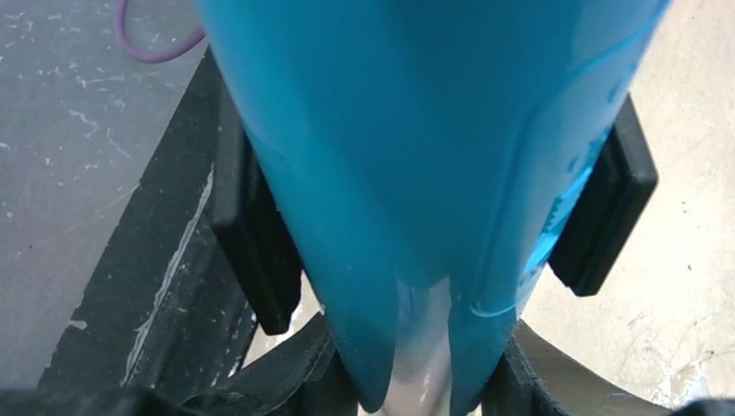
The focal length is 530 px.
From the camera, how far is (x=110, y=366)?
0.34 m

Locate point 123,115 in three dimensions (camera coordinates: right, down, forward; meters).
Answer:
(-0.169, -0.064, 0.392)

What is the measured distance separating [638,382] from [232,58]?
1.081 feet

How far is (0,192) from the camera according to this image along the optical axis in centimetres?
38.3

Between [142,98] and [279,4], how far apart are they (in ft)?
1.27

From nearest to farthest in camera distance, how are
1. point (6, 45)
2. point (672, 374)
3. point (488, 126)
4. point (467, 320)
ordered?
point (488, 126)
point (467, 320)
point (672, 374)
point (6, 45)

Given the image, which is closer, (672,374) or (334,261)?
(334,261)

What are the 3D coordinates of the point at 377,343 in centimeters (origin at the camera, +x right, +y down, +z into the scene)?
(0.2, 2.1, 8.2)

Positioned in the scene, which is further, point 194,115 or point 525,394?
point 194,115

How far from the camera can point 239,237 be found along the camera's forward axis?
0.06 meters

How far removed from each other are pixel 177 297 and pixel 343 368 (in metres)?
0.27

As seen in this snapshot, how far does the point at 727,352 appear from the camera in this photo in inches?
11.71

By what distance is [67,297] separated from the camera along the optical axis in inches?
13.92

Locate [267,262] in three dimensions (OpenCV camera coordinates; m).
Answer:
(-0.013, 0.007, 0.070)

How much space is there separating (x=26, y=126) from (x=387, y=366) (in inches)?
15.76

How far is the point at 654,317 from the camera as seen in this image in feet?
1.02

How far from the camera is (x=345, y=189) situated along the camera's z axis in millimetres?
54

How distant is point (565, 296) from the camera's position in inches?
12.65

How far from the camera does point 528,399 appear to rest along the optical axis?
0.07m

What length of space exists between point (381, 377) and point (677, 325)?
0.950ft

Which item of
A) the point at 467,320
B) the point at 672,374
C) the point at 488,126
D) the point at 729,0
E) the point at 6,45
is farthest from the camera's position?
the point at 6,45

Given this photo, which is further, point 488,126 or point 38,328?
point 38,328

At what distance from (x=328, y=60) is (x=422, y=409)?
0.259ft
